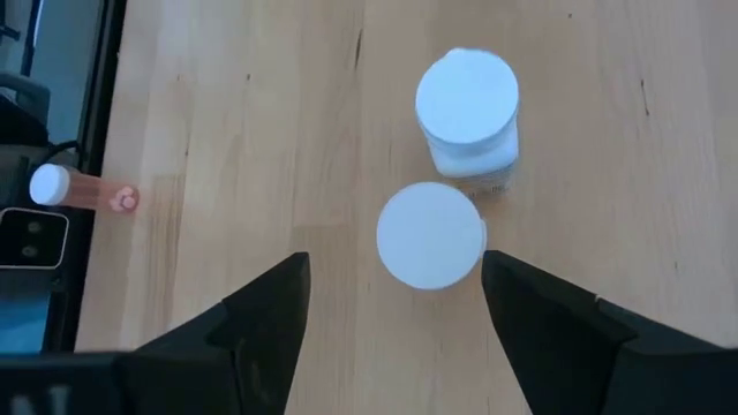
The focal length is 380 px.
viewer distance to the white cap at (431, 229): 16 cm
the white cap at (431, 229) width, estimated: 4 cm
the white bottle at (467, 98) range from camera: 14 cm
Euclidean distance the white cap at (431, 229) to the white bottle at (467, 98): 5 cm
